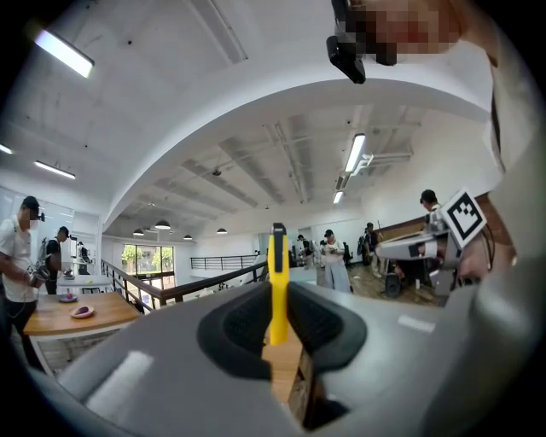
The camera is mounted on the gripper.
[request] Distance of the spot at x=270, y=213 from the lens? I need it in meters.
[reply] Approx. 6.577 meters.
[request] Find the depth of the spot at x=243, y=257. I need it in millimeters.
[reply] Approx. 6514 millimeters.
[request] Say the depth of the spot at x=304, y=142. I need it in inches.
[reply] Approx. 105.3 inches.
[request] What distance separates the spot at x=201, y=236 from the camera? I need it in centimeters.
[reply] Approx. 698.8 centimeters.
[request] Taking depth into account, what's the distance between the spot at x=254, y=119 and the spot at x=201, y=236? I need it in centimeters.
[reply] Approx. 772.8 centimeters.
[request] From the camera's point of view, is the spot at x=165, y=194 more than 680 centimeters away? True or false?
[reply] False.
